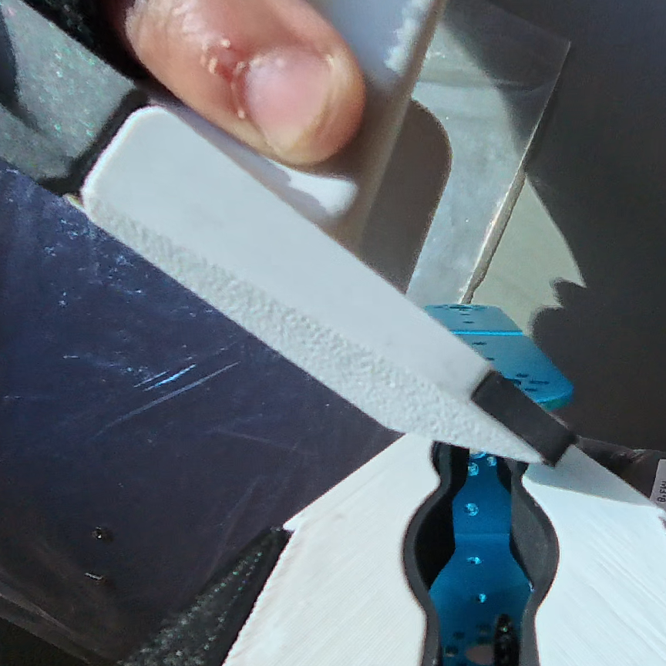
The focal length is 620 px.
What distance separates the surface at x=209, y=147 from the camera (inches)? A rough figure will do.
3 in
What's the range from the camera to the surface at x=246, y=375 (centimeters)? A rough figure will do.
27 cm
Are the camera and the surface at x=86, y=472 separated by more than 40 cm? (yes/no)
no
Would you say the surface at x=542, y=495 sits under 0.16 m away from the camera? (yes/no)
yes
